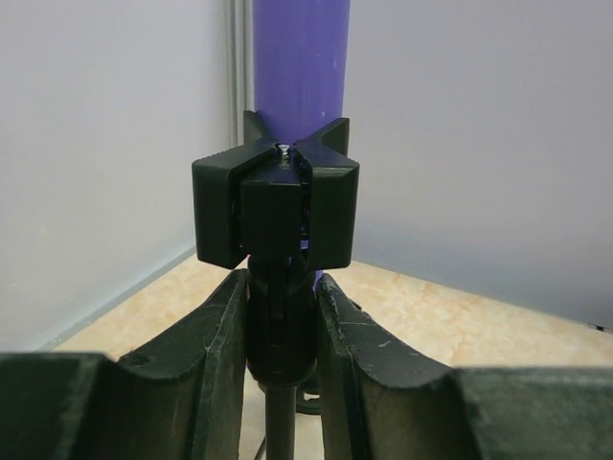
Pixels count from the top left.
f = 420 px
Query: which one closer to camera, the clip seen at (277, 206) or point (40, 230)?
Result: the clip seen at (277, 206)
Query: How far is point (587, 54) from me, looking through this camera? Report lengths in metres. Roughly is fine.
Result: 0.55 metres
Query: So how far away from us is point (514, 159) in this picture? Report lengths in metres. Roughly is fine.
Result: 0.63 metres
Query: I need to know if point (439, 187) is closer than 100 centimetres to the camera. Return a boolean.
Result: true
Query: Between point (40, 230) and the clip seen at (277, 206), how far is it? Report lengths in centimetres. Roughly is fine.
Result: 51 centimetres
